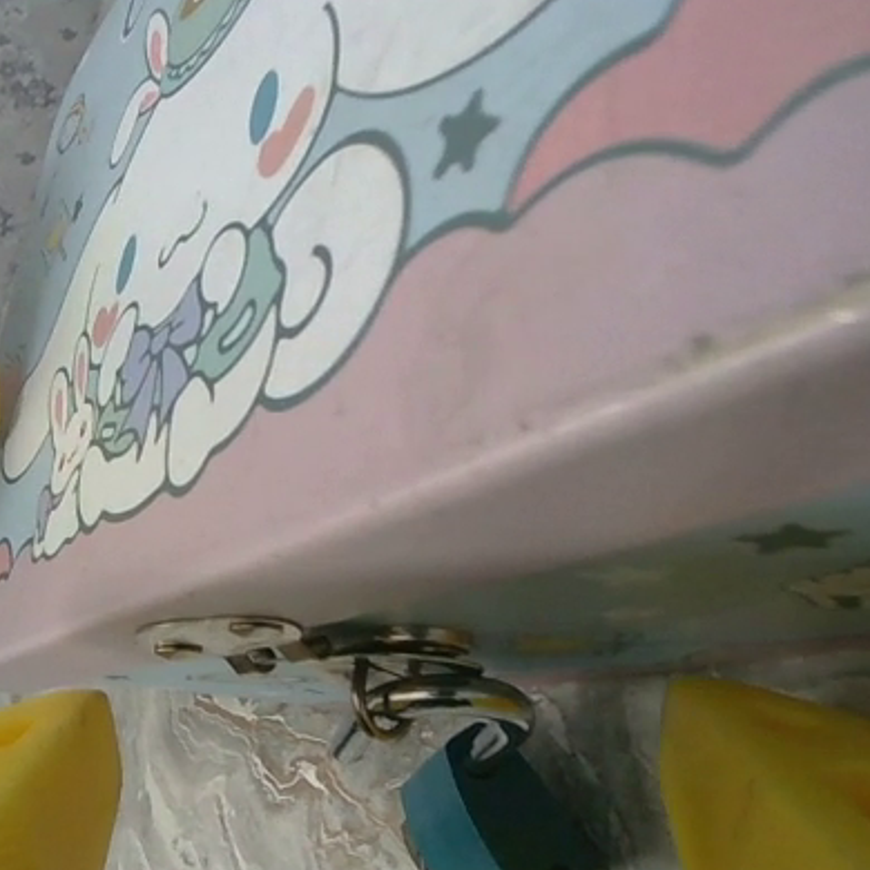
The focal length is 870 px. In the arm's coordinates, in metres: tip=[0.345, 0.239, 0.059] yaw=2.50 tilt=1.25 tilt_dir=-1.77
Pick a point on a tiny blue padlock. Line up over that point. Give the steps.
Tiny blue padlock: pixel (498, 842)
Spot straight below the gripper: (388, 724)
Gap right in the image ≈ -0.006 m (measured parallel to the ground, though from here the point appears right of the landing spot)
Gap up in the image ≈ -0.010 m
Image right, in the arm's axes = (cos(yaw), sin(yaw)) = (cos(2.50), sin(2.50)) = (-0.801, 0.598)
Image up, in the arm's axes = (-sin(yaw), cos(yaw)) = (-0.598, -0.801)
Move = gap right × image right + gap up × image up = -0.006 × (-0.801, 0.598) + (-0.010) × (-0.598, -0.801) = (0.011, 0.004) m
Target = tip + move = (0.345, 0.239) + (0.011, 0.004) = (0.356, 0.243) m
Distance to move = √(0.011² + 0.004²) = 0.012 m
Lined up before the move (within 0.02 m)? 0.012 < 0.02, so yes
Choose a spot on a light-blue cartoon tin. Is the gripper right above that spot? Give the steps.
Light-blue cartoon tin: pixel (598, 195)
Spot straight below the gripper: (388, 724)
Gap right in the image ≈ 0.059 m
Gap up in the image ≈ 0.011 m
Image right, in the arm's axes = (cos(yaw), sin(yaw)) = (cos(2.50), sin(2.50)) = (-0.801, 0.598)
Image up, in the arm's axes = (-sin(yaw), cos(yaw)) = (-0.598, -0.801)
Move = gap right × image right + gap up × image up = 0.059 × (-0.801, 0.598) + 0.011 × (-0.598, -0.801) = (-0.054, 0.026) m
Target = tip + move = (0.345, 0.239) + (-0.054, 0.026) = (0.291, 0.265) m
Distance to move = √((-0.054)² + 0.026²) = 0.060 m
Lined up (within 0.02 m)? 0.060 ≥ 0.02, so no
